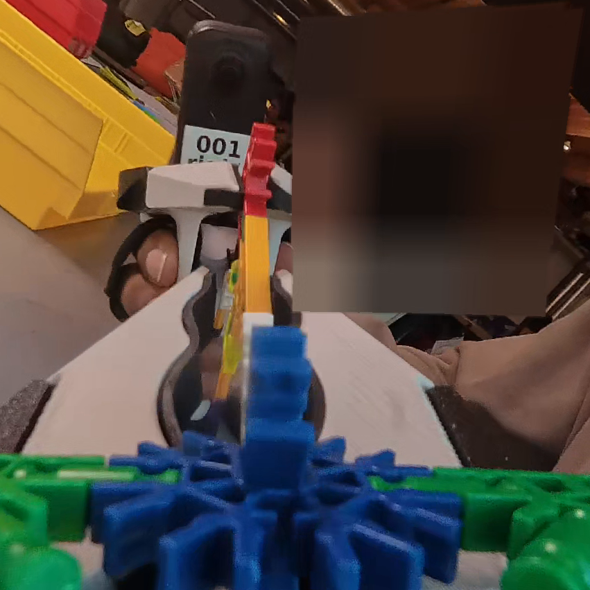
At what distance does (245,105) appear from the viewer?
299 millimetres

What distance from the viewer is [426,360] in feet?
1.441

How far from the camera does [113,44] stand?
1513mm

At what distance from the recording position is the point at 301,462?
65mm

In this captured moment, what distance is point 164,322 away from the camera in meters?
0.110

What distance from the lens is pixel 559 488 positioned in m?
0.068

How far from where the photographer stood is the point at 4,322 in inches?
11.41

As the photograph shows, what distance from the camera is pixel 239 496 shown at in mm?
62

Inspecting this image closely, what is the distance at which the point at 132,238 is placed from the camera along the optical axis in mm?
227
